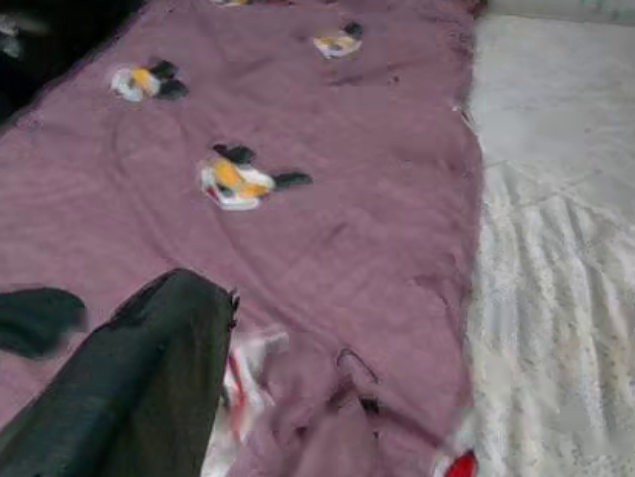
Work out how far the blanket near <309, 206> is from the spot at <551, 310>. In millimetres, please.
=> 289
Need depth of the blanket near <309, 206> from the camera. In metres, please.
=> 0.719
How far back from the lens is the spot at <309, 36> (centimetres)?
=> 112.1
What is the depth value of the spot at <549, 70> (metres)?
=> 1.095
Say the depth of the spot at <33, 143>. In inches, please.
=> 33.7
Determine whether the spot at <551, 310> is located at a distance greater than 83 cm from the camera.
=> no
